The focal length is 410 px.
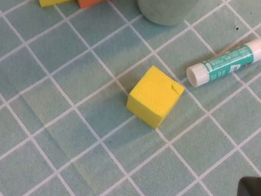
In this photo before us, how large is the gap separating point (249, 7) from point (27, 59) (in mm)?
235

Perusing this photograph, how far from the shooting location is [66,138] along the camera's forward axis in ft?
1.208

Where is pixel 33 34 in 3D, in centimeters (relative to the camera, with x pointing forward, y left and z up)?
(40.3, 9.5, 6.3)

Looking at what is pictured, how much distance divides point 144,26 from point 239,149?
0.152 m

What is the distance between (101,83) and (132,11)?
8.6 centimetres

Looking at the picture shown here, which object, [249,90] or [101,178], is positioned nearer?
[101,178]

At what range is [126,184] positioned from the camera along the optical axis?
359 mm

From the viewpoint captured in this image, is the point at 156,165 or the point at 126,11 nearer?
the point at 156,165

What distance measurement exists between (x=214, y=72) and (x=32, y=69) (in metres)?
0.171

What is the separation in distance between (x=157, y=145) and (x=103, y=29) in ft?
0.422

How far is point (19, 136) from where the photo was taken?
0.365 m

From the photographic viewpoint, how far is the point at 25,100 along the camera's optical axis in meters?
0.377

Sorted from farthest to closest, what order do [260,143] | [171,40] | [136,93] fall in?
1. [171,40]
2. [260,143]
3. [136,93]

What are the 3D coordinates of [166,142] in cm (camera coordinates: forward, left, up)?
(37.6, -3.3, -4.1)

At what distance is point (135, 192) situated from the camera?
357mm

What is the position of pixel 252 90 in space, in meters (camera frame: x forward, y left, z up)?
(0.404, -0.118, 0.007)

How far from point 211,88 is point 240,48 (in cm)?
4.8

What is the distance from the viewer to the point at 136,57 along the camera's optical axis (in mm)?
405

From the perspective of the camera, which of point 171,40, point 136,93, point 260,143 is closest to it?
point 136,93

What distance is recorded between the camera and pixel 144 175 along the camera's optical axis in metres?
0.363

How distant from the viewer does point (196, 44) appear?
0.416 m

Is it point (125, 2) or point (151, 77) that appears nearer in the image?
point (151, 77)

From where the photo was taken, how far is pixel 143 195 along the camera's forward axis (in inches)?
14.05
